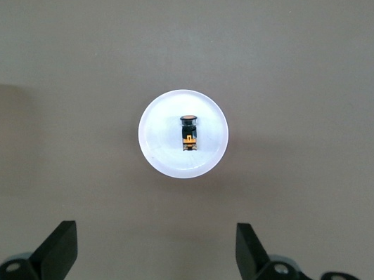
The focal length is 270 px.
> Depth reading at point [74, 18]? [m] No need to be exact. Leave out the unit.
0.54
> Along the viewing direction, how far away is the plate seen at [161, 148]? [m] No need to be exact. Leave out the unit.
0.58
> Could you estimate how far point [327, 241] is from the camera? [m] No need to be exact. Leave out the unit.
0.61
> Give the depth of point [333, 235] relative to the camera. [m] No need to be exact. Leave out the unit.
0.60
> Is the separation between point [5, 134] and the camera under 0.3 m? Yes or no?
No.
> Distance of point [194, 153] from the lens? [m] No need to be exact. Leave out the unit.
0.58
